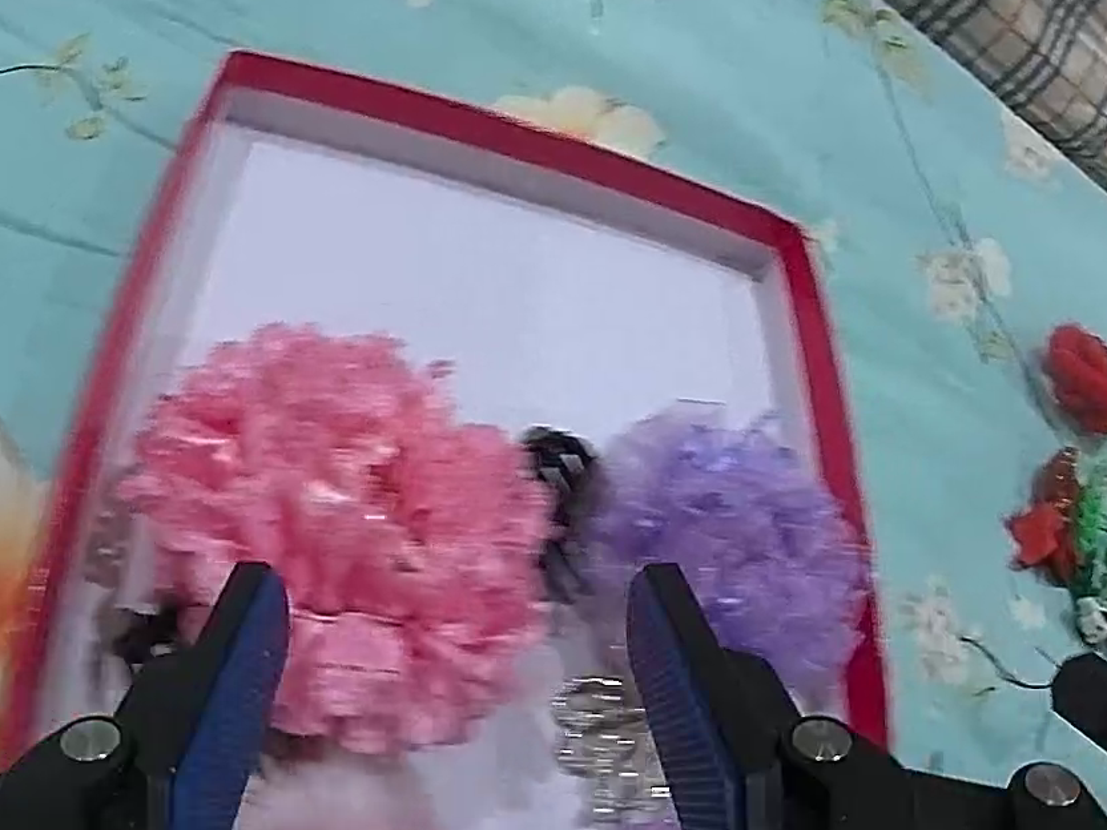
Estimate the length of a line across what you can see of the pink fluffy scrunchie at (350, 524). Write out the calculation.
True size ≈ 9.5 cm
Opposite edges: (211, 350), (493, 709)
Size in the image = √((493 − 211)² + (709 − 350)²) = 457 px
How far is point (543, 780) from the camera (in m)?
0.183
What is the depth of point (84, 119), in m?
0.237
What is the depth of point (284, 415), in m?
0.161
